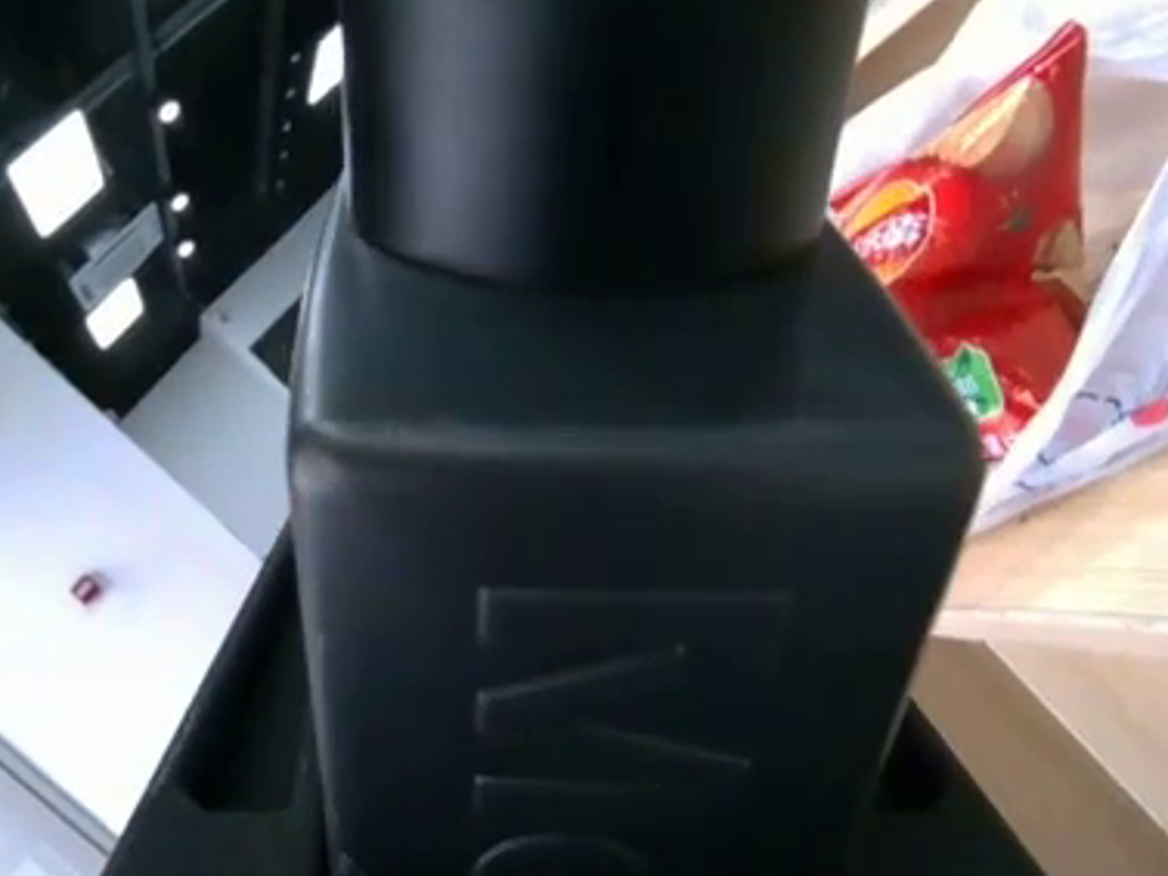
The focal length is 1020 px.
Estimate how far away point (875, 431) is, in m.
0.052
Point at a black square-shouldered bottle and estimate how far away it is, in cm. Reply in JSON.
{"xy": [639, 456], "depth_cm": 5.1}
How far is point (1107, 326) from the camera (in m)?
0.387
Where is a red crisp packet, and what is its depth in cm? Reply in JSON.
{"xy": [958, 221], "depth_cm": 46.8}
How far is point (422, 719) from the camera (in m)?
0.061
